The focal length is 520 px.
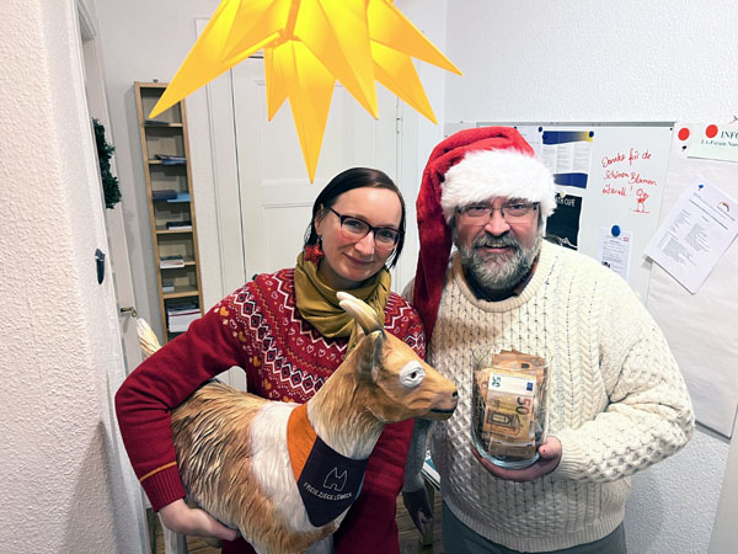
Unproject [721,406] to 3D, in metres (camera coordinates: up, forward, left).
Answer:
(-0.37, 1.48, -1.00)

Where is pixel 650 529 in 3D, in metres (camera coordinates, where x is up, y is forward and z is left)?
(-0.84, 1.74, -0.94)

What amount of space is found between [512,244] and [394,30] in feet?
1.78

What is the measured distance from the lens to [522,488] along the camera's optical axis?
3.50 feet

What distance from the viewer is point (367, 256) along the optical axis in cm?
89

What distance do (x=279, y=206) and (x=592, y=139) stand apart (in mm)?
1515

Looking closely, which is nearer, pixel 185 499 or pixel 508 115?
pixel 185 499

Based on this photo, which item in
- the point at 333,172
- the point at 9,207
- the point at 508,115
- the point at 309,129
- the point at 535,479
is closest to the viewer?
the point at 309,129

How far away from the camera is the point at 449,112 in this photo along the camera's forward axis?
8.90ft

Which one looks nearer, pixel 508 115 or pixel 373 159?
pixel 508 115

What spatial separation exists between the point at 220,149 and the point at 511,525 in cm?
208

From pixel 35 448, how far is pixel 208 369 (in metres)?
0.33

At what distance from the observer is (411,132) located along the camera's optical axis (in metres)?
2.81

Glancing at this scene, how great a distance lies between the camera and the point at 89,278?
40.9 inches

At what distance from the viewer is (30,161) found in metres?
0.82

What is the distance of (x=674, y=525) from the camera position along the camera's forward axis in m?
1.66

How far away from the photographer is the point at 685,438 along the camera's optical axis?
995 millimetres

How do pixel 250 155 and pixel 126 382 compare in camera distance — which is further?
pixel 250 155

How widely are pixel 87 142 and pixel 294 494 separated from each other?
1.07 meters

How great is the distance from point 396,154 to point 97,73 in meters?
1.45

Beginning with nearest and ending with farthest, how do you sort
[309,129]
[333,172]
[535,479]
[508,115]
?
[309,129] → [535,479] → [508,115] → [333,172]

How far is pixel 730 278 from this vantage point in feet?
4.68

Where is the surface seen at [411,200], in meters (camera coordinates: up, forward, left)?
(0.43, 2.94, -0.24)
